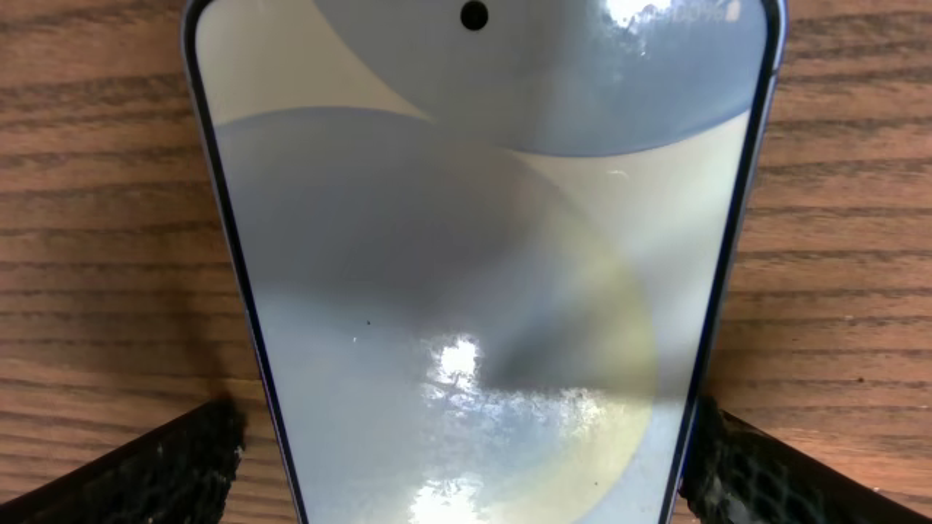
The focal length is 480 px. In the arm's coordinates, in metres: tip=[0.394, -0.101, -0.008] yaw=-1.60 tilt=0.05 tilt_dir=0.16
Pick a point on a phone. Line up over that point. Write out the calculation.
Phone: at (484, 155)
Where the gripper would land: (462, 430)
Gap right in the image ≈ 0.002 m
Gap up in the image ≈ 0.057 m
Image right, in the arm's axes = (cos(yaw), sin(yaw)) = (cos(-1.60), sin(-1.60)) = (-0.029, -1.000)
Image up, in the arm's axes = (-sin(yaw), cos(yaw)) = (1.000, -0.029)
Move = gap right × image right + gap up × image up = 0.002 × (-0.029, -1.000) + 0.057 × (1.000, -0.029) = (0.057, -0.004) m
Goal = tip + move = (0.394, -0.101) + (0.057, -0.004) = (0.451, -0.105) m
Length of the move = √(0.057² + (-0.004)²) = 0.057 m
Lined up already (within 0.02 m)? 0.057 ≥ 0.02, so no
